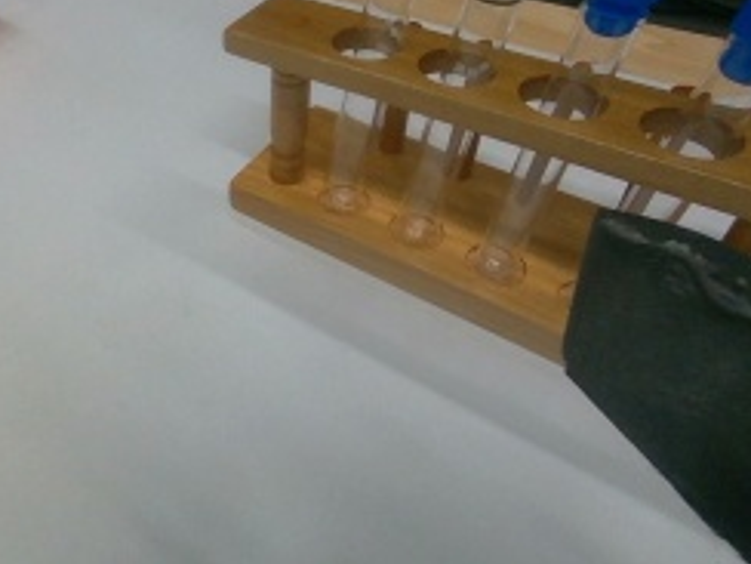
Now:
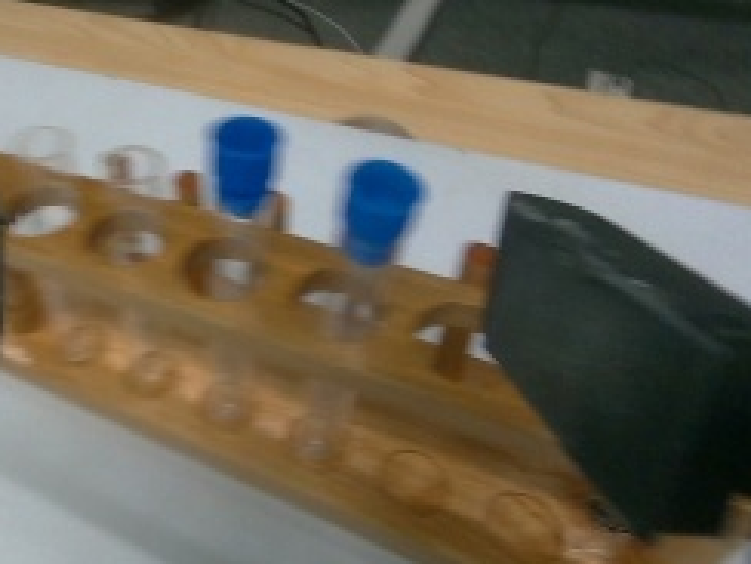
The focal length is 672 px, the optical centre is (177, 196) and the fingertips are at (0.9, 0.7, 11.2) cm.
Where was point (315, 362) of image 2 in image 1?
[676, 171]
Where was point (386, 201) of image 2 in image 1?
out of view
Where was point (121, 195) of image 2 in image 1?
[440, 36]
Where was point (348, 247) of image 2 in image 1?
[725, 68]
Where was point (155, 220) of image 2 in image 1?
[480, 59]
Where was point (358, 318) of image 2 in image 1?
[708, 147]
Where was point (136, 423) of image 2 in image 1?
[395, 274]
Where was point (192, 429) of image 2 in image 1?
[462, 279]
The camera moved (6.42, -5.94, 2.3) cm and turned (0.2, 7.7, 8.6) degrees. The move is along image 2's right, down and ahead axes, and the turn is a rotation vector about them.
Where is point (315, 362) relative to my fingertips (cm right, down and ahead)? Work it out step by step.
In image 1: (676, 171)
Lens distortion: small
With the camera's turn undone = (676, 171) rotated by (-0.2, -7.7, -8.6) degrees = (540, 114)
Disparity in y = 114 - 362 = -248 px
Pixels from centre = 114 - 196 = -82 px
Depth = (focal length * move down - pixels from centre * move ahead) / disparity = (672 * (-5.94) - (-82) * 2.3) / (-248) = (-3991.68 - (-188.6)) / (-248) = -3803.08 / (-248) = 15.3 cm
Right of the camera = (x - centre x) * depth / focal length = (315 - 177) * 15.3 / 672 = 3.1 cm
Down from the camera = (y - centre y) * depth / focal length = (362 - 196) * 15.3 / 672 = 3.8 cm
Offset = (right, down, depth) - fingertips = (3.1, 3.8, 15.3) - (0.9, 0.7, 11.2) = (2.2, 3.1, 4.1) cm
If I closed now, would that point be between the fingertips? no
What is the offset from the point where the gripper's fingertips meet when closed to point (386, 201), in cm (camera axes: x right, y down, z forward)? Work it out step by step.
In image 1: out of view, so can't triangulate
Depth ≈ 13.5 cm
Right of the camera = (x - centre x) * depth / focal length = (386 - 177) * 13.5 / 672 = 4.2 cm
Down from the camera = (y - centre y) * depth / focal length = (201 - 196) * 13.5 / 672 = 0.1 cm
Offset = (right, down, depth) - fingertips = (4.2, 0.1, 13.5) - (0.9, 0.7, 11.2) = (3.3, -0.6, 2.3) cm
If I closed now, would that point be between the fingertips? no
